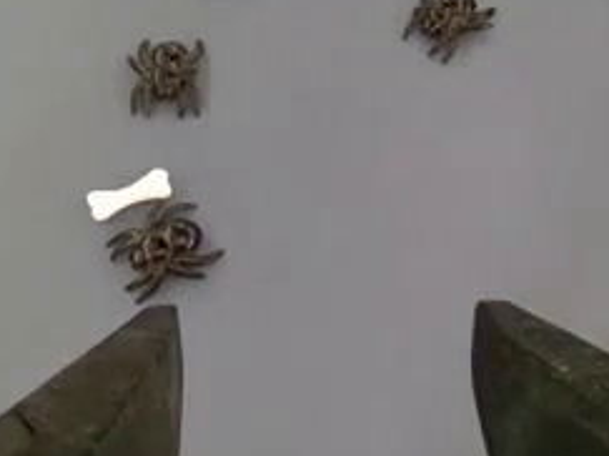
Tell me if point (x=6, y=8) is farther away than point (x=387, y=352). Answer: yep
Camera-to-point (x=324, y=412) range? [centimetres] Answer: 22.2
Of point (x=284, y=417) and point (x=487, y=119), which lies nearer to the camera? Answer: point (x=284, y=417)
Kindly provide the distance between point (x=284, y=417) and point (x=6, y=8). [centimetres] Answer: 16.9
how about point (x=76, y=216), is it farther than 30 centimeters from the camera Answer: nope
